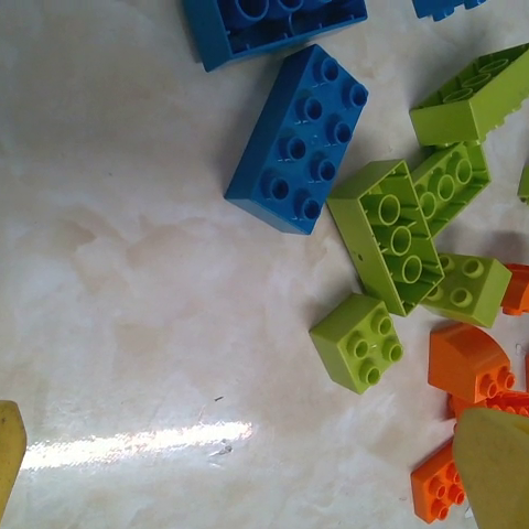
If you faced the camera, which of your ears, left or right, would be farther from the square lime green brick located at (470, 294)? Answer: Right
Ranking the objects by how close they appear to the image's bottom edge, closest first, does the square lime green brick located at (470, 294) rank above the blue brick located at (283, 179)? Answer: Yes
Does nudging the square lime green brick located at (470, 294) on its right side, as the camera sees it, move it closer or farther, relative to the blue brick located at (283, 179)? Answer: Closer
